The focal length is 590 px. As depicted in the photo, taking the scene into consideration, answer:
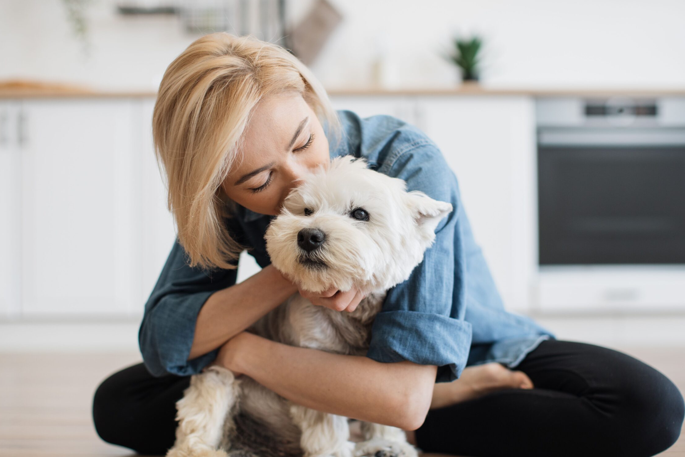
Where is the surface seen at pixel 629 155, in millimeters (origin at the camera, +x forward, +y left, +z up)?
(2997, -1470, 372)

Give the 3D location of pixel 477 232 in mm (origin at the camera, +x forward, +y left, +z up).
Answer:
(2893, -668, -21)

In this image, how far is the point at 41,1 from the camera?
11.5ft

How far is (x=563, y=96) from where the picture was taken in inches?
116

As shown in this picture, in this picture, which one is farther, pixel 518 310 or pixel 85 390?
pixel 518 310

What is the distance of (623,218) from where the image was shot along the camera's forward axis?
301 cm

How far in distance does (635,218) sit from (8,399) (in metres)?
2.89

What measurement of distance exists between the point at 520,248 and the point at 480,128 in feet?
2.08

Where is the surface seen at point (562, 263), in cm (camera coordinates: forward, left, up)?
(298, -112, -18)

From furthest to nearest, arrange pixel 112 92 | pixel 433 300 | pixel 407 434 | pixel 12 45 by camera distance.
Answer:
1. pixel 12 45
2. pixel 112 92
3. pixel 407 434
4. pixel 433 300

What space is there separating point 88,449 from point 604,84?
11.1ft

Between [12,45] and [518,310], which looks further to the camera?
[12,45]

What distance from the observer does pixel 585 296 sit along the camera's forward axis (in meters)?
2.89

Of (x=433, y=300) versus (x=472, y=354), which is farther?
(x=472, y=354)

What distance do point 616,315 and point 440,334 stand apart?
232 centimetres

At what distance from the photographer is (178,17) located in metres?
3.52

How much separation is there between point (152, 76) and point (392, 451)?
9.94 ft

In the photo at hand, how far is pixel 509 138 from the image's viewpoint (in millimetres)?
2913

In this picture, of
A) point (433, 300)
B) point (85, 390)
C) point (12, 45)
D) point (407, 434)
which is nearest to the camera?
point (433, 300)

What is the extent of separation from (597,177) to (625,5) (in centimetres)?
129

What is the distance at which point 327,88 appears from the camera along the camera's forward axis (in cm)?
291

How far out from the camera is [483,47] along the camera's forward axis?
3427 millimetres

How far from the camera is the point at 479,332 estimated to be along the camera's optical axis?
1.34m
